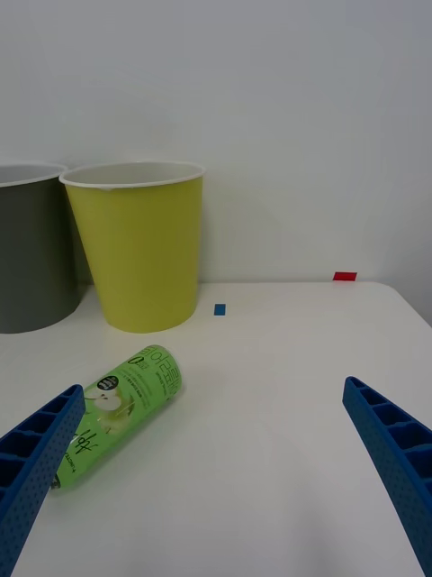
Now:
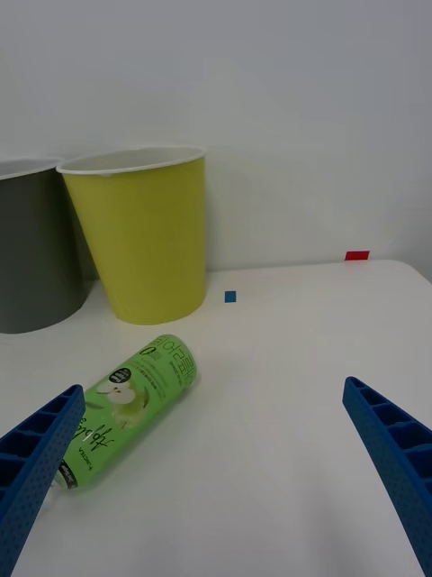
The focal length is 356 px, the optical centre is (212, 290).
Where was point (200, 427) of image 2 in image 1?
[181, 436]
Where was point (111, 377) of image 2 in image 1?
[99, 384]
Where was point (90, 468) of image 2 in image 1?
[74, 470]
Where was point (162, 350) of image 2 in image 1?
[150, 360]
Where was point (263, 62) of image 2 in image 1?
[263, 89]
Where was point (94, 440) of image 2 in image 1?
[79, 444]
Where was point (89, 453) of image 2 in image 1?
[73, 456]
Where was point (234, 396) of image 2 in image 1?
[216, 407]
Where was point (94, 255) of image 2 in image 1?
[91, 263]
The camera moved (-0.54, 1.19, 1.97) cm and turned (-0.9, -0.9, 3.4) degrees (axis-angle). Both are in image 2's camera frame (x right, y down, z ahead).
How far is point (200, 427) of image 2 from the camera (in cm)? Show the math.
Match in image 1: (181, 436)
Lens distortion: small
With the camera's turn undone = (181, 436) rotated by (0.9, 0.9, -3.4) degrees = (195, 431)
Disparity in x = 195 - 200 = -5 px, too small to triangulate
Depth by eye ≈ 35.5 cm
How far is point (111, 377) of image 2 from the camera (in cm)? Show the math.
Match in image 1: (99, 384)
Lens distortion: small
With the camera's turn undone = (99, 384) rotated by (0.9, 0.9, -3.4) degrees = (111, 384)
Disparity in y = 384 - 377 = 7 px, too small to triangulate
Depth by eye ≈ 34.0 cm
